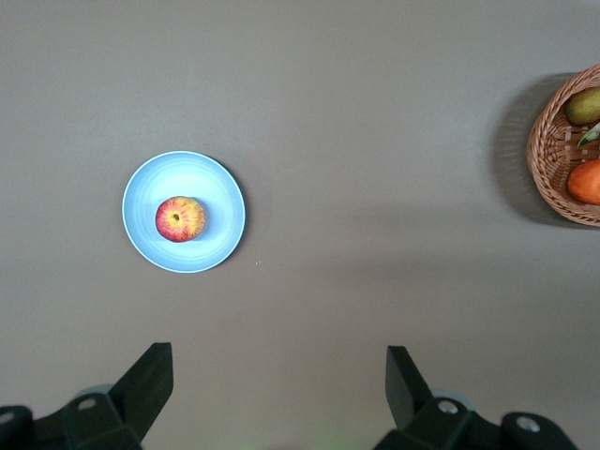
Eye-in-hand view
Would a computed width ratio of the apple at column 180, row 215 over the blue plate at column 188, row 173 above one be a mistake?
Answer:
Yes
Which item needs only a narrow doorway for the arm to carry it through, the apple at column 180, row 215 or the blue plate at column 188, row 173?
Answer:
The apple
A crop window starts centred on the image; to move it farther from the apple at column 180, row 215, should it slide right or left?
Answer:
Right
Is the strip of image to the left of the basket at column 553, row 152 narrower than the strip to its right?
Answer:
No
